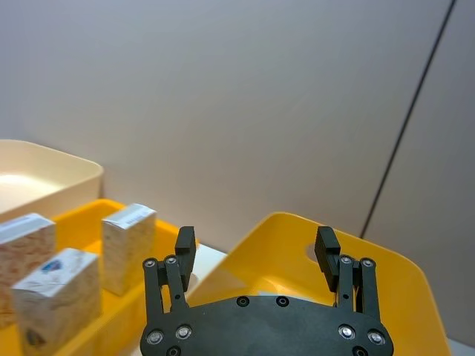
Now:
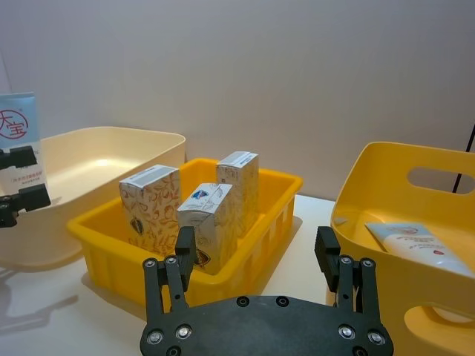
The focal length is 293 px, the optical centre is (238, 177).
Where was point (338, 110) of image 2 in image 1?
[252, 172]
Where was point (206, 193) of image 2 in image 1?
[61, 266]
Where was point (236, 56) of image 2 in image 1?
[161, 100]
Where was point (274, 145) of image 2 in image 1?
[190, 194]
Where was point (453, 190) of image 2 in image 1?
hidden
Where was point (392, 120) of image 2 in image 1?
[300, 192]
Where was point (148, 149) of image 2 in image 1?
[64, 173]
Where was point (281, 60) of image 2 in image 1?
[204, 114]
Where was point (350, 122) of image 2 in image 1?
[262, 186]
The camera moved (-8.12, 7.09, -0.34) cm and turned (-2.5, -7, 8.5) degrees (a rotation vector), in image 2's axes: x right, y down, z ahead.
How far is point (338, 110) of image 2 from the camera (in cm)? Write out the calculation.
In image 1: (252, 172)
Lens distortion: small
With the camera's turn undone = (252, 172) rotated by (2.5, 7, -8.5) degrees = (286, 154)
Disparity in x = 286 - 338 = -52 px
Pixels from centre = 286 - 238 = 48 px
Depth = (focal length · move right - pixels from centre · move ahead) / disparity = (293 · (-8.12) - 48 · (-0.34)) / (-52) = (-2379.16 - (-16.32)) / (-52) = -2362.84 / (-52) = 45.4 cm
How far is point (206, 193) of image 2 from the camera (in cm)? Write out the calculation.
In image 1: (61, 266)
Lens distortion: small
With the camera's turn undone = (61, 266) rotated by (2.5, 7, -8.5) degrees = (121, 268)
Disparity in x = 121 - 206 = -85 px
Pixels from centre = 121 - 238 = -117 px
Depth = (focal length · move right - pixels from centre · move ahead) / disparity = (293 · (-8.12) - (-117) · (-0.34)) / (-85) = (-2379.16 - 39.78) / (-85) = -2418.94 / (-85) = 28.5 cm
